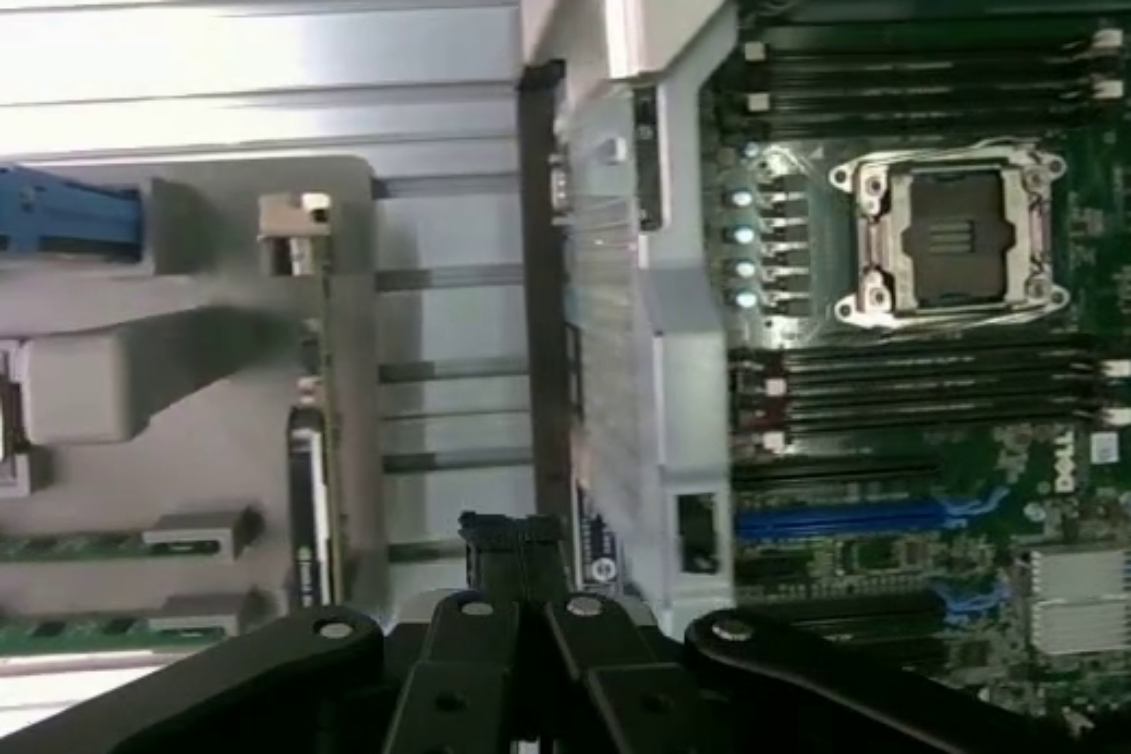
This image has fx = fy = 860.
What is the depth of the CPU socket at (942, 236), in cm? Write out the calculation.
True size ≈ 8.4 cm
Edge pixels: (857, 239), (1048, 233)
Size in pixels = √((1048 - 857)² + (239 - 233)²) = 191 px
Depth = focal length · true size / size in pixels = 860 · 8.4 / 191 = 37.8 cm
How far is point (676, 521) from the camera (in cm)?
21.0
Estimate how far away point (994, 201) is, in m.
0.36
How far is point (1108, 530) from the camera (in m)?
0.37
